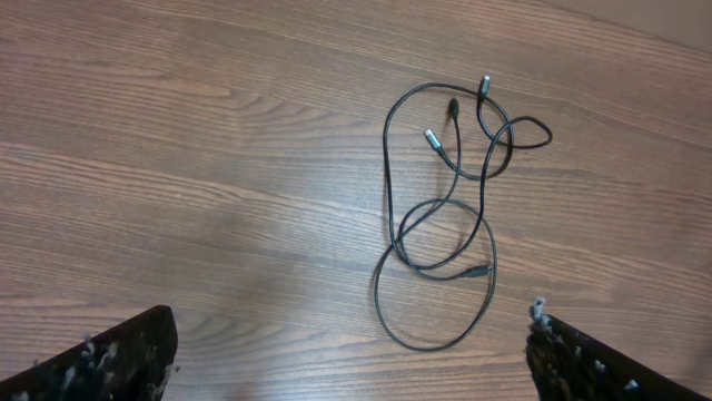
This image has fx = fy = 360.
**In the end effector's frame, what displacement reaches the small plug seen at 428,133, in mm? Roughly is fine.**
right: 100 millimeters, down: 66 millimeters and forward: 429 millimeters

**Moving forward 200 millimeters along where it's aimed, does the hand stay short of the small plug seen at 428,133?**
yep

